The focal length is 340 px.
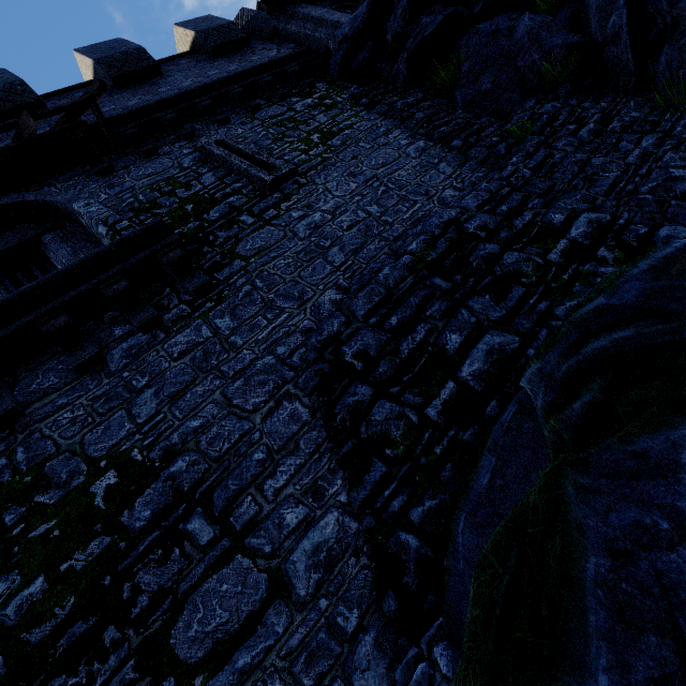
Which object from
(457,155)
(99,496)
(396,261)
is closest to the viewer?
(99,496)

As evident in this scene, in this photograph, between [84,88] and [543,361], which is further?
[84,88]

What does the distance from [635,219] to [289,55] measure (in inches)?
396

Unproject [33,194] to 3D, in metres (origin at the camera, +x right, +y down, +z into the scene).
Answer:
(-5.99, -2.87, 6.64)

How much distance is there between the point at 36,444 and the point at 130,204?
4680 mm

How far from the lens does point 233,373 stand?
4414mm

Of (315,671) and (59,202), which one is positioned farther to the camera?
(59,202)

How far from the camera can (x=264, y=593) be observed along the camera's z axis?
3.11m

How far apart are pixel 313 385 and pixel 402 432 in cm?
123

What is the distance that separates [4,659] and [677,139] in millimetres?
11541

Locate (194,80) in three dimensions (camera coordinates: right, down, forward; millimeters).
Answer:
(-3902, -6889, 9016)

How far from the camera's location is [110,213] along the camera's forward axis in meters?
6.07

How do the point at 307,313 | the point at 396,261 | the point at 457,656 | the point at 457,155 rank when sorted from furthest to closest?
1. the point at 457,155
2. the point at 396,261
3. the point at 307,313
4. the point at 457,656

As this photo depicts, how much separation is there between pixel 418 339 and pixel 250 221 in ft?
12.9

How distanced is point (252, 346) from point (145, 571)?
2.61 metres

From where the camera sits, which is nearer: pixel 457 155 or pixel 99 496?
pixel 99 496

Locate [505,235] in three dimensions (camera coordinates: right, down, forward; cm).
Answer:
(244, -162, 516)

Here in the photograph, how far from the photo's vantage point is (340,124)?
27.5 feet

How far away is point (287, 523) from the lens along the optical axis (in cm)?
343

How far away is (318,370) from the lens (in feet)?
14.3

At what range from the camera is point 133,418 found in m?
4.07

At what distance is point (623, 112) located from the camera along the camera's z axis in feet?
23.5

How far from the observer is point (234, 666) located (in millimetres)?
2830
